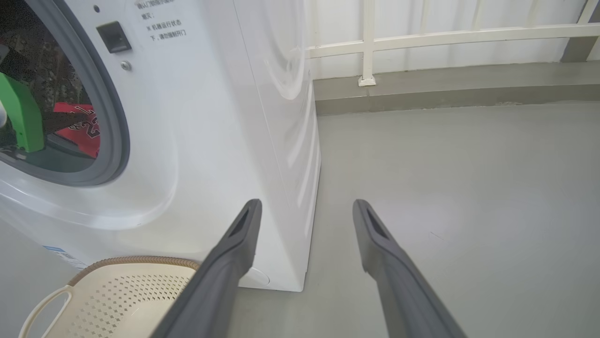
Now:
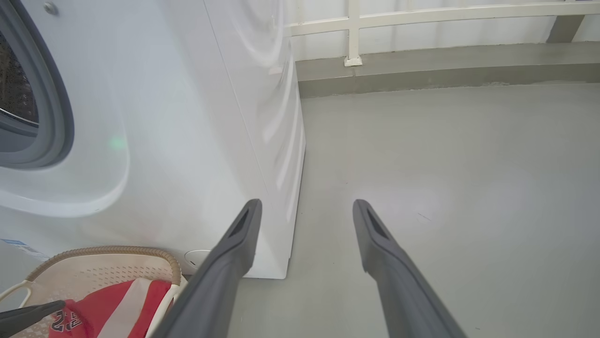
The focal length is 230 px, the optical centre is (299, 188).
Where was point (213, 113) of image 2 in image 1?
[253, 149]
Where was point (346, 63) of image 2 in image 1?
[360, 83]
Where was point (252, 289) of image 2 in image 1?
[271, 301]
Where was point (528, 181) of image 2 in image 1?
[540, 202]
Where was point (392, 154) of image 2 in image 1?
[405, 173]
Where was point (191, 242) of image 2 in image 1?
hidden
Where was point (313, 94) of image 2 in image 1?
[329, 112]
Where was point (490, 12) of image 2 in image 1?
[502, 34]
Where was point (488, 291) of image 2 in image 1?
[499, 310]
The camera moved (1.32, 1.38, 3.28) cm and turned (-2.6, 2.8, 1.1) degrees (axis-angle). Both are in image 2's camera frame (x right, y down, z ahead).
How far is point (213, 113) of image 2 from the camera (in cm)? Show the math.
Same point in image 1: (253, 149)
Lens distortion: small
Without the rotation = (253, 149) rotated by (2.6, -2.8, -1.1) degrees = (240, 139)
Disparity in x = 240 − 213 = 27 px
Pixels from centre = 240 − 299 = -59 px
Depth = (focal length × move right − pixels from centre × move ahead) / disparity = (230 × 1.32 − (-59) × 3.28) / 27 = (303.6 − (-193.52)) / 27 = 497.12 / 27 = 18.4 cm
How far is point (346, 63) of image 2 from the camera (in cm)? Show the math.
Same point in image 1: (360, 83)
Lens distortion: small
Without the rotation = (360, 83) rotated by (2.6, -2.8, -1.1) degrees = (347, 70)
Disparity in y = 70 − 63 = 7 px, too small to triangulate
Depth by eye ≈ 95.1 cm
